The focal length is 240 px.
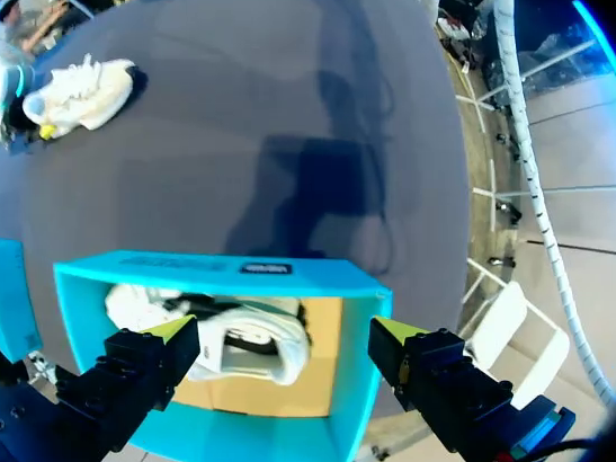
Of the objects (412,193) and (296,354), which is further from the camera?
(412,193)

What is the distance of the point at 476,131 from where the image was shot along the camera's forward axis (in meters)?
1.19

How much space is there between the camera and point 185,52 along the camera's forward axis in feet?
0.95

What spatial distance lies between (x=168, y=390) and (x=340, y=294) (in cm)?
14.8

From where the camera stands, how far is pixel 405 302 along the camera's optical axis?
347 mm

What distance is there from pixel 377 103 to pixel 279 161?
0.18 meters

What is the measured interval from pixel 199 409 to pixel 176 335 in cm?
39.3

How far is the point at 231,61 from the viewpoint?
30.0 centimetres

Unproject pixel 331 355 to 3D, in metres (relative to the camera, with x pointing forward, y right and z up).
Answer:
(0.333, 0.040, -0.192)

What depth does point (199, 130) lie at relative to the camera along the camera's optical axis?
302mm

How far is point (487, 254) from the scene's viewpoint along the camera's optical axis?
1.24 m

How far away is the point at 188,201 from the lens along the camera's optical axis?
1.003ft

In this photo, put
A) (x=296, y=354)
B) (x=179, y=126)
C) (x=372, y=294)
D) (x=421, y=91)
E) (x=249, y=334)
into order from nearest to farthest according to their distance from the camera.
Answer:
1. (x=372, y=294)
2. (x=296, y=354)
3. (x=249, y=334)
4. (x=179, y=126)
5. (x=421, y=91)

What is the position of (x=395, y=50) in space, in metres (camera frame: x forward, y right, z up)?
(0.327, 0.173, 0.332)

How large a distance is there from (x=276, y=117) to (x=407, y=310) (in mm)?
357

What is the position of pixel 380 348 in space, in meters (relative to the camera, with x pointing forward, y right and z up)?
(0.095, 0.033, -0.052)

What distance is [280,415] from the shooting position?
32.9 cm

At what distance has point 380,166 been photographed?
33.2 centimetres

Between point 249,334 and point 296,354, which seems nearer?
point 296,354

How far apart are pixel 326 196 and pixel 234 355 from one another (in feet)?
0.79

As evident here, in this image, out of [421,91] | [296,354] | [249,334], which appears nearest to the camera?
[296,354]

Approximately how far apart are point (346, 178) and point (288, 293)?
0.657 feet

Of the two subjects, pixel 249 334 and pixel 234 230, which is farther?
pixel 234 230
